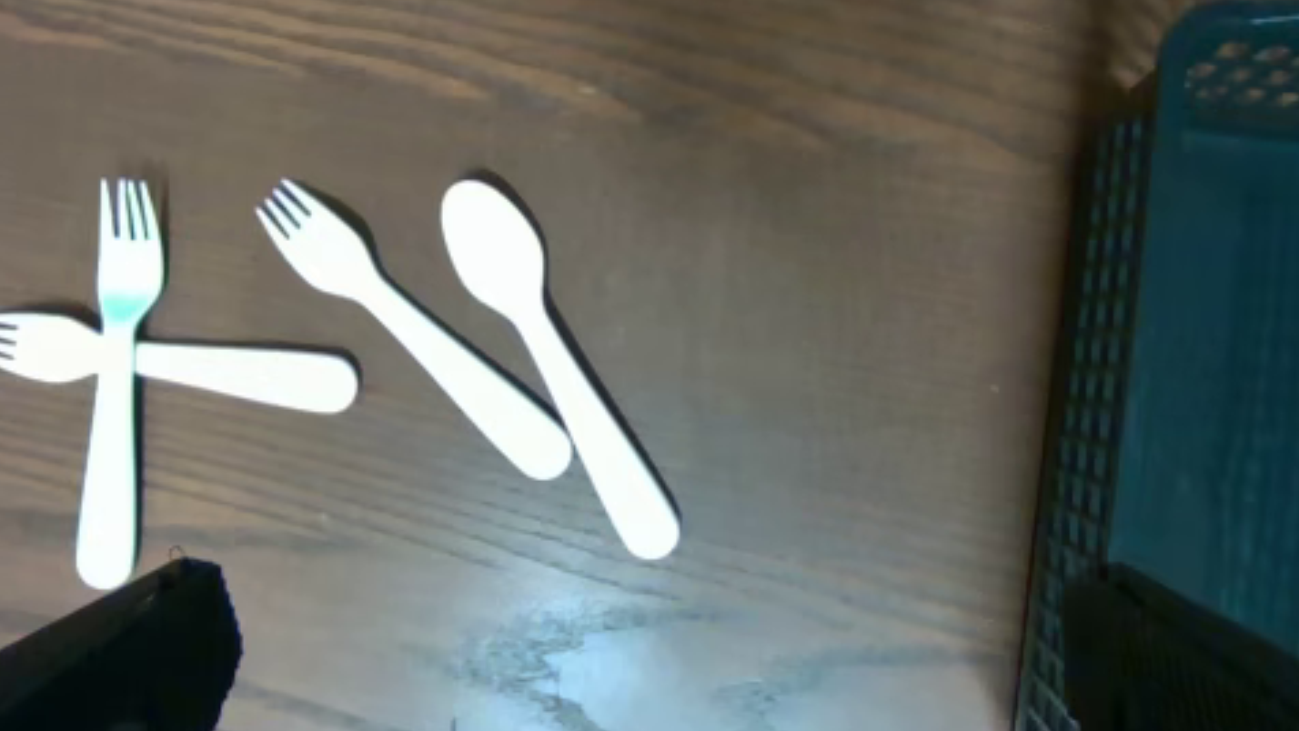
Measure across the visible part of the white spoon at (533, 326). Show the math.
Real span ~ 16.2 cm
Endpoints: (461, 181), (649, 557)
Span in the image = sqrt((649 - 461)**2 + (557 - 181)**2) = 420 px
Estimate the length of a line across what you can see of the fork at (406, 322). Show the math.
Real span ~ 15.9 cm
Endpoints: (268, 200), (567, 464)
Span in the image = sqrt((567 - 268)**2 + (464 - 200)**2) = 399 px
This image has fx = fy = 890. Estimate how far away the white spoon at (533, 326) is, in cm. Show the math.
Distance = focal length * real span / span in the image = 890 * 16.2 / 420 = 34.3 cm
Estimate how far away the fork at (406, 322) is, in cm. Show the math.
Distance = focal length * real span / span in the image = 890 * 15.9 / 399 = 35.5 cm
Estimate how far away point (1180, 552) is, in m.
0.326
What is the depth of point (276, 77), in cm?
36.1
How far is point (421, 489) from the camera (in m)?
0.347
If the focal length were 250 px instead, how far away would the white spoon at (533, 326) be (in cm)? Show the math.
Distance = focal length * real span / span in the image = 250 * 16.2 / 420 = 9.6 cm
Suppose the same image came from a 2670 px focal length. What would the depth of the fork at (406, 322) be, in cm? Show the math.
Distance = focal length * real span / span in the image = 2670 * 15.9 / 399 = 106.4 cm
